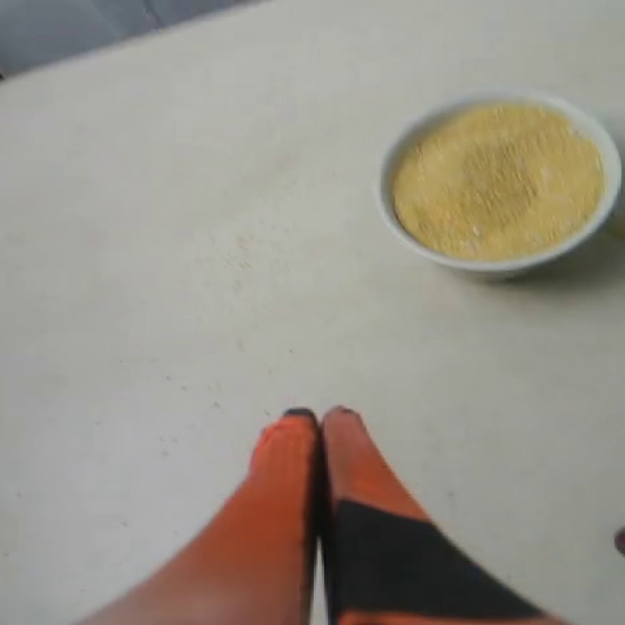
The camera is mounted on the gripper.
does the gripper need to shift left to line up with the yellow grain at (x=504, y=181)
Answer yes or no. no
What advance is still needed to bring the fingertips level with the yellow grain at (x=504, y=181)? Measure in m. approximately 0.248 m
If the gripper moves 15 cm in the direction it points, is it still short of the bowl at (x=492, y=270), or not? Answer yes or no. yes
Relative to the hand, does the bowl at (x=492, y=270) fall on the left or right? right
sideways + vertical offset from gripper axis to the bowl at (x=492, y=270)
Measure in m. 0.087 m right, 0.035 m down
